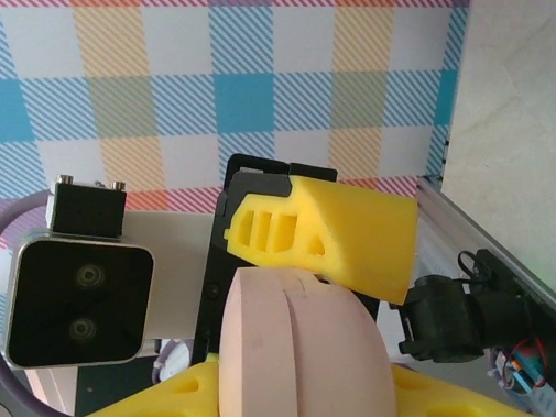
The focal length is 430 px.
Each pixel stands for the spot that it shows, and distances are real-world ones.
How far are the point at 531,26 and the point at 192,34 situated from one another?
41.4 centimetres

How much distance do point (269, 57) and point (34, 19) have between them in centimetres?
30.6

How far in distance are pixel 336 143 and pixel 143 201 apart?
0.320 m

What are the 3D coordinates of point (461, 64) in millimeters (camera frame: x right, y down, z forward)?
(251, -197, 586)

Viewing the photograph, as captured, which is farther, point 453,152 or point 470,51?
point 453,152

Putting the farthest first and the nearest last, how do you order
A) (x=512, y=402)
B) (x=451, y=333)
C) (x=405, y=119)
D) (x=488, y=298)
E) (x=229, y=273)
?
(x=405, y=119) > (x=512, y=402) > (x=488, y=298) > (x=451, y=333) > (x=229, y=273)

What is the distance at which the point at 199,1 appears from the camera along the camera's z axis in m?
0.585

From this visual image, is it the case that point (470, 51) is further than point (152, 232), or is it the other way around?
point (470, 51)

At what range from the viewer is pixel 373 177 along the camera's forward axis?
72.8 centimetres

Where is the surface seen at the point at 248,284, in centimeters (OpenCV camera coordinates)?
(-0.5, 1.4, 7.7)

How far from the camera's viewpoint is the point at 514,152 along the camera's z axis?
1.584ft

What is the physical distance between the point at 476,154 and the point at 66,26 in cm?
56.2

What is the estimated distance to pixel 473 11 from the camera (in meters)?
0.550

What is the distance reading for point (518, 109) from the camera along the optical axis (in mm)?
475

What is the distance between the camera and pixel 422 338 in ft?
1.400

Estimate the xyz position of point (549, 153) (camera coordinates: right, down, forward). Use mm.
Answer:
(277, -56, 430)

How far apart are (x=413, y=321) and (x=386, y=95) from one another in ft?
1.227

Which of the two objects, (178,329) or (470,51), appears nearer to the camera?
(178,329)

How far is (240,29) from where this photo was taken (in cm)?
60.5

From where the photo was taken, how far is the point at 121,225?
15.6cm

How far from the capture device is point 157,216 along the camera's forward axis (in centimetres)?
17.0

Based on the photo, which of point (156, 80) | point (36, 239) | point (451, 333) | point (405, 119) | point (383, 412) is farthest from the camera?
point (405, 119)

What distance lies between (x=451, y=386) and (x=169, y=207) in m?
0.663
